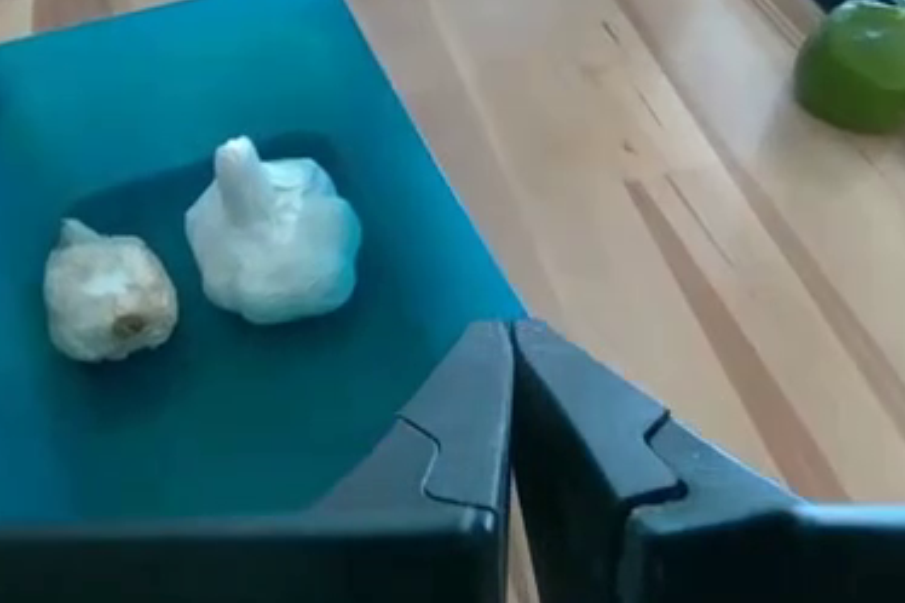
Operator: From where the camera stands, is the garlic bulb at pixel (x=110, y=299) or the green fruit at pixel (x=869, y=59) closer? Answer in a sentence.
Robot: Weighing the garlic bulb at pixel (x=110, y=299) against the green fruit at pixel (x=869, y=59) for camera distance, the nearer is the garlic bulb.
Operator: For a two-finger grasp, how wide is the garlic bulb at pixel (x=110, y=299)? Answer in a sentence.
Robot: In reality, the garlic bulb at pixel (x=110, y=299) is 0.039 m wide.
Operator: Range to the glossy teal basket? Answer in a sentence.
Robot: From the lens, the glossy teal basket is about 0.241 m away.
